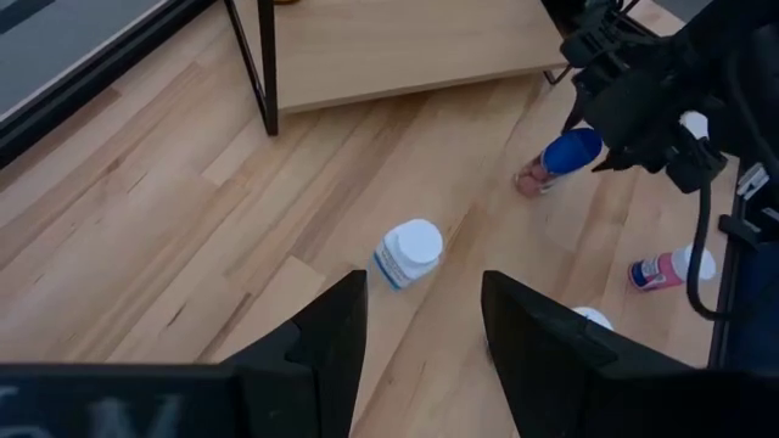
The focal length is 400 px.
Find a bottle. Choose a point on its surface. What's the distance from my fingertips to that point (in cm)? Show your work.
Where the fingertips would meet: pixel (428, 291), depth ≈ 11.0 cm
Bottle: pixel (407, 254), depth ≈ 32.5 cm
Ahead = object depth - fingertip depth = 32.5 - 11.0 = 21.5 cm
Right of the fingertips ≈ 0.2 cm
Down from the fingertips ≈ 0.8 cm
Total distance = √(ahead² + right² + down²) = √(21.5² + 0.2² + 0.8²) = 21.5 cm
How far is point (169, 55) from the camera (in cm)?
42.1
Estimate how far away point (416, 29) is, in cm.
46.2
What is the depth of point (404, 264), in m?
0.334
